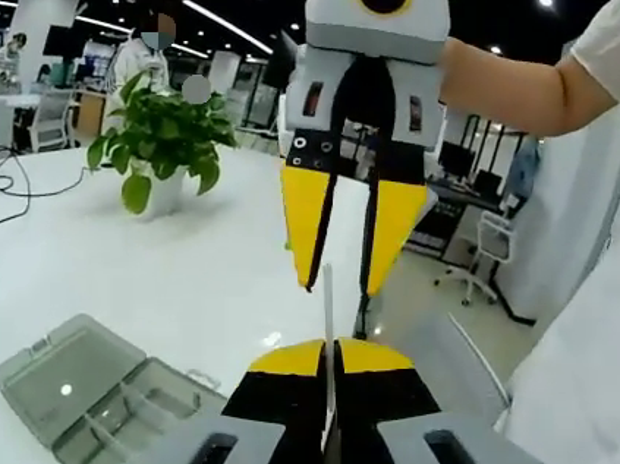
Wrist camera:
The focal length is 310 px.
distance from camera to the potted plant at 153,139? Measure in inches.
About 22.8 in.
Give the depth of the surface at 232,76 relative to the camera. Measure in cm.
Estimated at 490.9 cm.
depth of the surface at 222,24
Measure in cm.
Somewhere near 441.0 cm.
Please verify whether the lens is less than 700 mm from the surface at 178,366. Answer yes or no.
Yes
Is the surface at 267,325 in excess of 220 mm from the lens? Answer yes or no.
Yes
